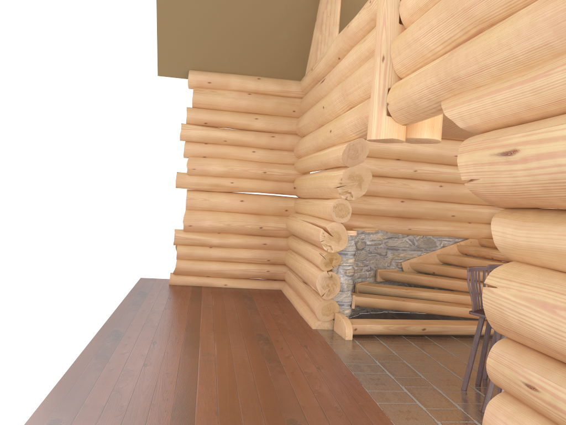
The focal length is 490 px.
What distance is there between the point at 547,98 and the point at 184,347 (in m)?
4.86

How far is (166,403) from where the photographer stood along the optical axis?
4.42 metres

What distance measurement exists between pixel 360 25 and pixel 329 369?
4.27m

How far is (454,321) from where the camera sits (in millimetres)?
7665

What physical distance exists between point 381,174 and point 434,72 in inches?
190

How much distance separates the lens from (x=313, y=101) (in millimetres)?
9143

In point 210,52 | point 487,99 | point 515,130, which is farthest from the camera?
point 210,52

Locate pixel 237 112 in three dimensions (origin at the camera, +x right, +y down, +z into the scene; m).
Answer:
(-0.93, -2.06, 10.10)

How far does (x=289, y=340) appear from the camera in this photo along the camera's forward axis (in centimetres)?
669

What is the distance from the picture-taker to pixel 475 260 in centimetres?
839

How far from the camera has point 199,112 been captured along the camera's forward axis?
32.4ft

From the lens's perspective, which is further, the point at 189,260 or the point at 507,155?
the point at 189,260

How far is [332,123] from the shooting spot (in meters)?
7.15

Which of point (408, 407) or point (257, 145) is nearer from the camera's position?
point (408, 407)

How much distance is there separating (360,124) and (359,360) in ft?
9.42

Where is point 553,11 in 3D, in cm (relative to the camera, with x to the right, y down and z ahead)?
(141, -105, 256)

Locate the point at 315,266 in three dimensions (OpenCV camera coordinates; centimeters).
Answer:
(53, 86, 785)

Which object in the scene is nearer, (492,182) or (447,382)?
(492,182)

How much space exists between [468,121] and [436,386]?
10.4ft

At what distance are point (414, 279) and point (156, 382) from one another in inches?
198

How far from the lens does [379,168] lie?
8629 millimetres

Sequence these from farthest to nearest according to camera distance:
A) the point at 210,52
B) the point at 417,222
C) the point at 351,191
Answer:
the point at 210,52 → the point at 417,222 → the point at 351,191

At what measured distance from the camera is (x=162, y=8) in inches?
358
